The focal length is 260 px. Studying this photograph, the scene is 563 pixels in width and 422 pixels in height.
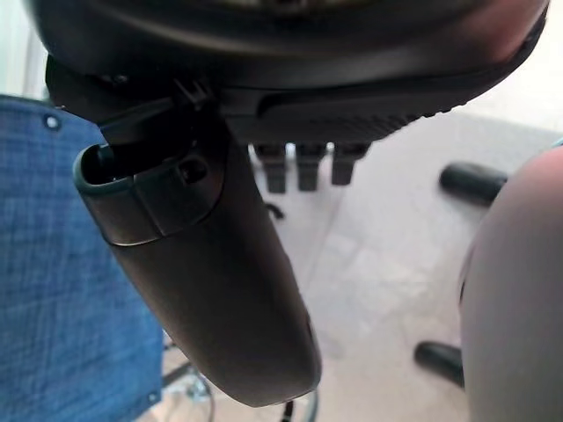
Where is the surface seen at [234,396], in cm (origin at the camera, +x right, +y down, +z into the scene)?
(-1.6, 5.9, 8.8)

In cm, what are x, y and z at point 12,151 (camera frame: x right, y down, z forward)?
(-28.7, -7.3, 27.8)

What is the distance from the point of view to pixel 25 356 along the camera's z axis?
30.3 centimetres

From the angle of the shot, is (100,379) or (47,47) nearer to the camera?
(47,47)

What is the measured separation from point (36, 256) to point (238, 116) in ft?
1.218

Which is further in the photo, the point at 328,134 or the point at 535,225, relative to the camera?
the point at 535,225

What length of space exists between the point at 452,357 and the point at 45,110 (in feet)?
2.529

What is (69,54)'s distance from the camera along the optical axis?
4.5 cm

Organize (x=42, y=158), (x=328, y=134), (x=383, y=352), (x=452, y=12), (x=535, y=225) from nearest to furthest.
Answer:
1. (x=452, y=12)
2. (x=328, y=134)
3. (x=535, y=225)
4. (x=42, y=158)
5. (x=383, y=352)

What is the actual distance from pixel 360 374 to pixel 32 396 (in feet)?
1.981

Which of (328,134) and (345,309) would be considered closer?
(328,134)

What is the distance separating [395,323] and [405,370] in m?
0.101

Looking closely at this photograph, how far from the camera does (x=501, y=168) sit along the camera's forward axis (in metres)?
0.473

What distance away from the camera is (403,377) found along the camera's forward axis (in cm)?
57.8

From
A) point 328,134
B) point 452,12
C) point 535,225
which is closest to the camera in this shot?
point 452,12

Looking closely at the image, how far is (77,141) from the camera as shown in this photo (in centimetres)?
32.5

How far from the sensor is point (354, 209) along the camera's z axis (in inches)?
24.52

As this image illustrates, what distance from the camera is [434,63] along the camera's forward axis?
0.051m

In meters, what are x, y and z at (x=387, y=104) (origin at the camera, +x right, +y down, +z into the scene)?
(0.024, -0.026, 0.060)

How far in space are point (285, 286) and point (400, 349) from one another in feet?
2.070

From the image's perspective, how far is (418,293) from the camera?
558 millimetres

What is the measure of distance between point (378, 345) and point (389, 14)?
0.680 metres

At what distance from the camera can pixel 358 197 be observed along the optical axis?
2.023 ft
